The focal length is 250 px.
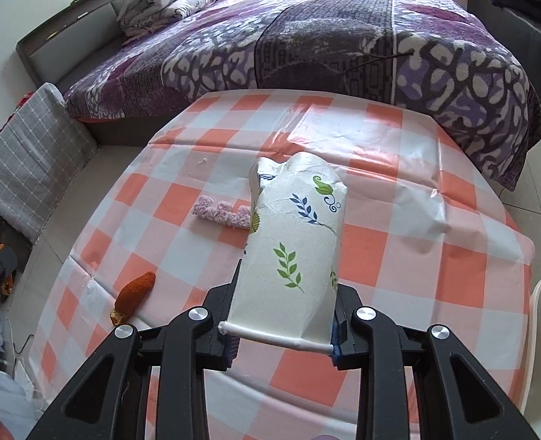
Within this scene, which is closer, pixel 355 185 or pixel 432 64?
pixel 355 185

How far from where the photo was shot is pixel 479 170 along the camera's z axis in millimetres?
317

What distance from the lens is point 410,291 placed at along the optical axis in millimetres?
189

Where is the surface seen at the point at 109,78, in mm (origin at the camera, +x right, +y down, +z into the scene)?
(-608, -508, 676)

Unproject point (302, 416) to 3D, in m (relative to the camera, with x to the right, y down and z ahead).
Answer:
(0.023, 0.162, 0.158)

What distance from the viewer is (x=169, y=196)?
1.063ft

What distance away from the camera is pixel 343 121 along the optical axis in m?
0.317

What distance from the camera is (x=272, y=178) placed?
0.353 ft

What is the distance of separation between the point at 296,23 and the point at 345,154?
1.123ft

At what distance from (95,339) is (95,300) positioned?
54 mm

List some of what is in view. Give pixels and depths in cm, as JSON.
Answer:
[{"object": "checked bench", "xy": [397, 249], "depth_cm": 21.1}, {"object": "pink knitted strip", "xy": [223, 215], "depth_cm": 27.2}, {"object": "crushed paper cup", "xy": [296, 241], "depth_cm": 8.7}]

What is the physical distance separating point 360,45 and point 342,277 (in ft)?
1.203

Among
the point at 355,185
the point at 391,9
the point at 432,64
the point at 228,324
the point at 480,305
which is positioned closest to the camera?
the point at 228,324

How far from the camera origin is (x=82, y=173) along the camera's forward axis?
3.358 ft

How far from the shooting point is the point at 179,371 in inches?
2.13

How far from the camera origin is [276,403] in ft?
0.556

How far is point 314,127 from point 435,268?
0.233 metres

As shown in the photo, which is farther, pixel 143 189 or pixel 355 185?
pixel 143 189
